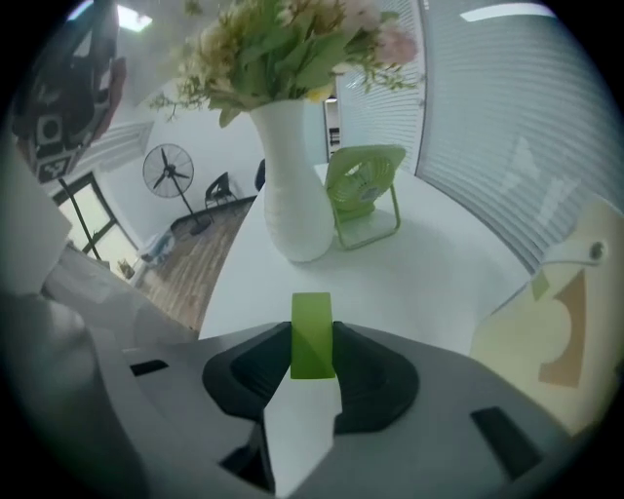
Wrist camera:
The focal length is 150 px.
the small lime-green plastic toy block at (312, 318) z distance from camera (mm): 108
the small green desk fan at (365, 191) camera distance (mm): 223
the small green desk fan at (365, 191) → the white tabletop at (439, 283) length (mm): 179
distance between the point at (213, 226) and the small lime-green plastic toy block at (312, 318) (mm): 2631
